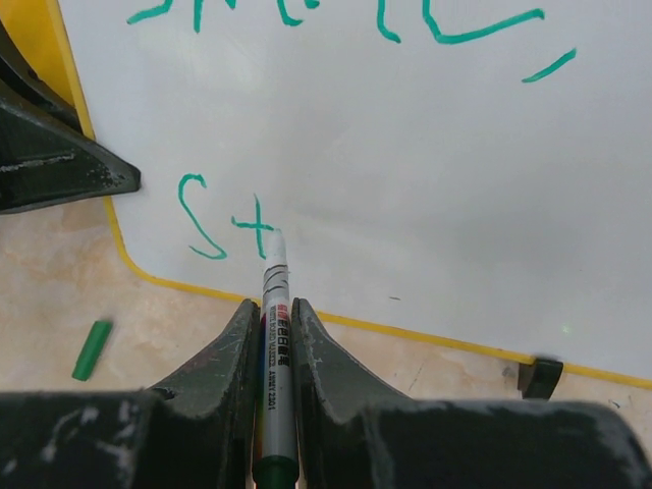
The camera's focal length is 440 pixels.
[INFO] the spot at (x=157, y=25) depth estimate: 18.6 centimetres.
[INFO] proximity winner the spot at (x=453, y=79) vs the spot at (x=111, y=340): The spot at (x=453, y=79).
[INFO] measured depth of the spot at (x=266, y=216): 23.5 centimetres.
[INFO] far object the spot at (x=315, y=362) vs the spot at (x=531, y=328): The spot at (x=531, y=328).
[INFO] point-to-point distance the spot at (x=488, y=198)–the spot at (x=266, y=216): 10.9 centimetres.
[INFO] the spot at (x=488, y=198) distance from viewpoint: 20.0 centimetres.
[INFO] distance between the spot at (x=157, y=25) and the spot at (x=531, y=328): 23.4 centimetres.
